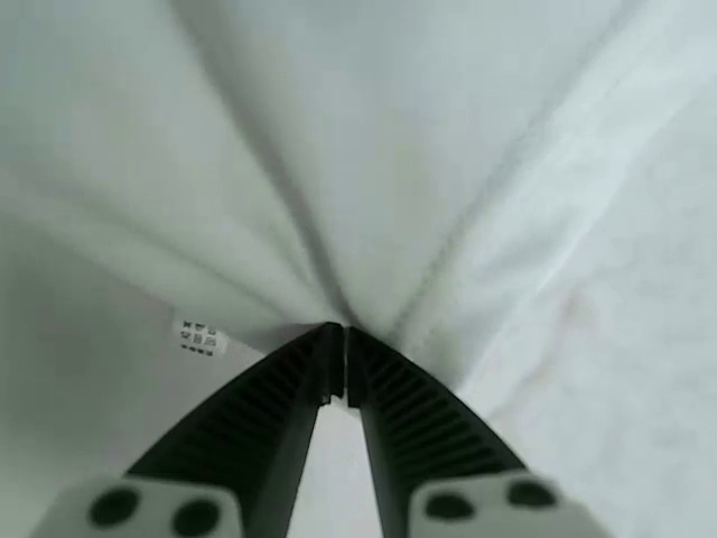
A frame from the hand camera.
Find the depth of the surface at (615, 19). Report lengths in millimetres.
About 109 millimetres.
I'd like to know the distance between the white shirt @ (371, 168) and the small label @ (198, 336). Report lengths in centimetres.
About 6 centimetres.
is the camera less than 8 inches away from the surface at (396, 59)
Yes.
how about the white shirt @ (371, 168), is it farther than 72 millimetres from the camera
Yes.
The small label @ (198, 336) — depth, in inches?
About 5 inches.
